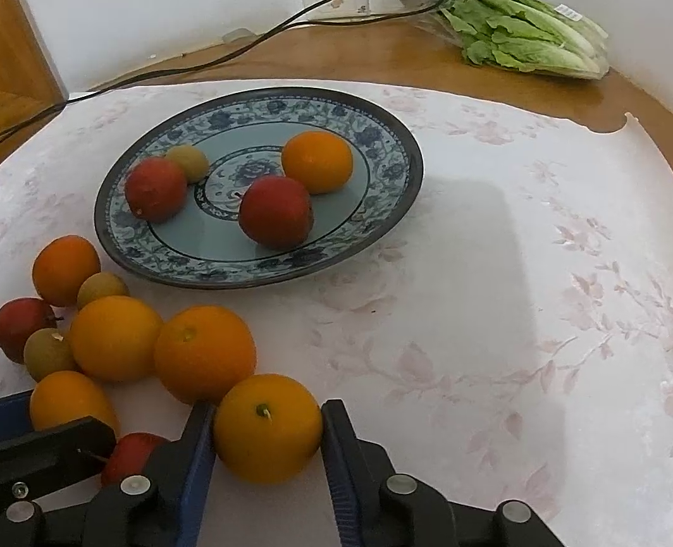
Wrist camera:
depth reading for the spot at [166, 248]: 17 centimeters.
depth reading for the spot at [334, 546]: 10 centimeters.
depth reading for the spot at [375, 332]: 15 centimeters.
depth reading for the spot at [357, 257]: 17 centimeters.
